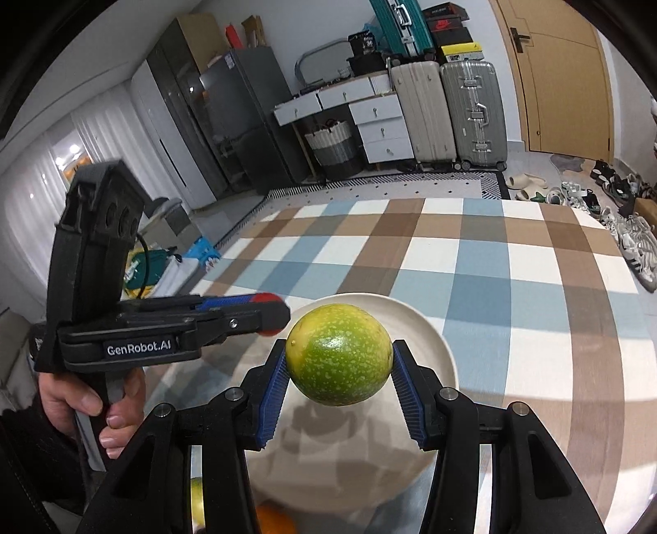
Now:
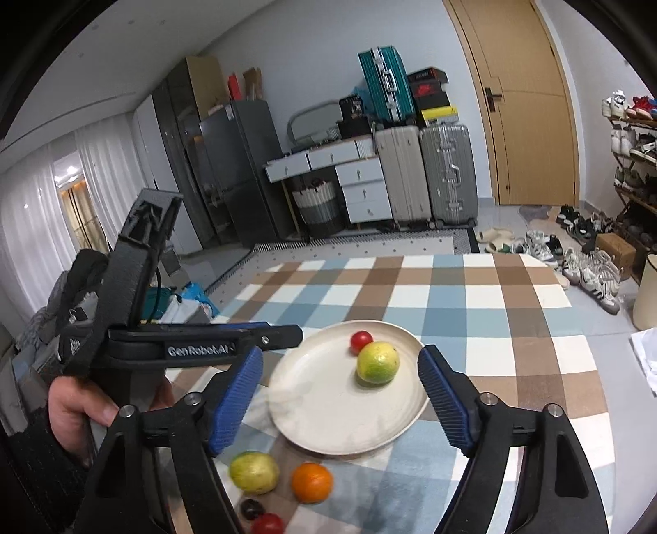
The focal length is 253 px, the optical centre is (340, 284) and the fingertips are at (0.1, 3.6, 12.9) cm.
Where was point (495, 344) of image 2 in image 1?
[547, 340]
